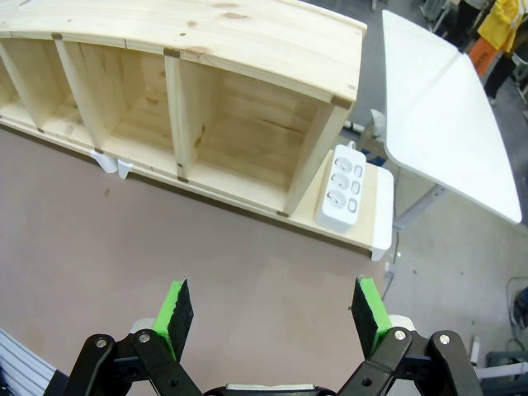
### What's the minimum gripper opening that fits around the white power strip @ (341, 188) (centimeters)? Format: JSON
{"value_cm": 6.8}

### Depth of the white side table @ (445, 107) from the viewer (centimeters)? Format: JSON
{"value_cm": 96.7}

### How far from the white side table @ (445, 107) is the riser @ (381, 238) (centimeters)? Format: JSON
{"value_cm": 77.0}

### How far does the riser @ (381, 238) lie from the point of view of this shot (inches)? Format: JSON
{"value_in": 21.6}

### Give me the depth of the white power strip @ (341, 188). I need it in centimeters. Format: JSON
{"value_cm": 54.2}

